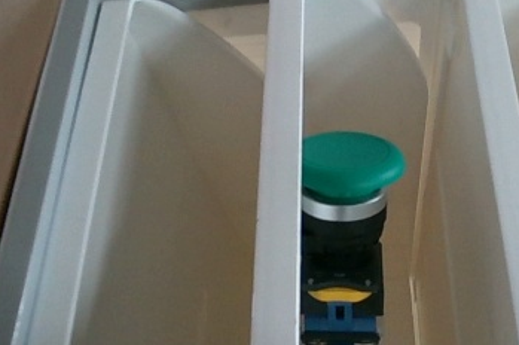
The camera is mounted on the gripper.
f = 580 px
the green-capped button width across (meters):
0.031
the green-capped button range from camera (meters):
0.173
